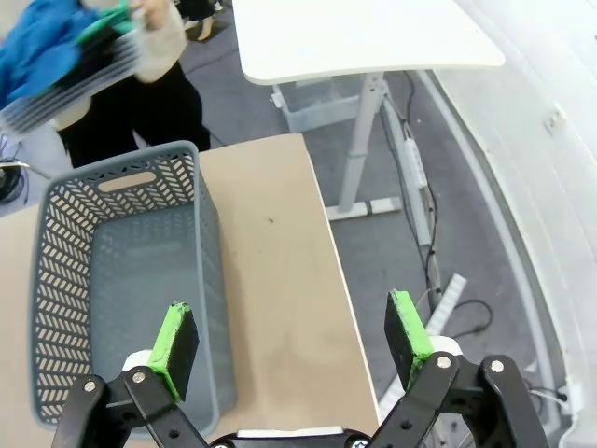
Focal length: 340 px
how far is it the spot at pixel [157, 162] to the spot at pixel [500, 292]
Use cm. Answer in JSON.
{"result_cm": 144.3}

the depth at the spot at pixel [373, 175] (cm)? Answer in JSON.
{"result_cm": 154.5}

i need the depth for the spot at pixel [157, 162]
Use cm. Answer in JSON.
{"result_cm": 37.5}

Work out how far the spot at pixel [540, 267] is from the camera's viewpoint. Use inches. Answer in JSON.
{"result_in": 48.2}

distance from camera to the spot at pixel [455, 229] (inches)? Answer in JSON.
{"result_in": 56.0}

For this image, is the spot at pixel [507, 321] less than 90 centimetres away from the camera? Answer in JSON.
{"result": false}

